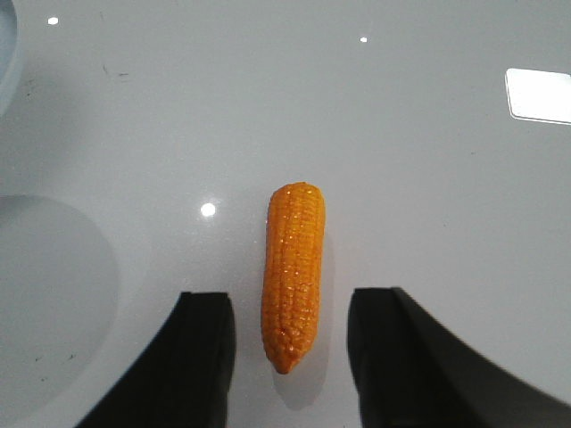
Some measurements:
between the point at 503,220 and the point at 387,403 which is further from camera The point at 503,220.
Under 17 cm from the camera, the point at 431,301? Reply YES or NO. NO.
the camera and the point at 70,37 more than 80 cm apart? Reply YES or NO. NO.
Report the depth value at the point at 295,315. About 28.0 cm.
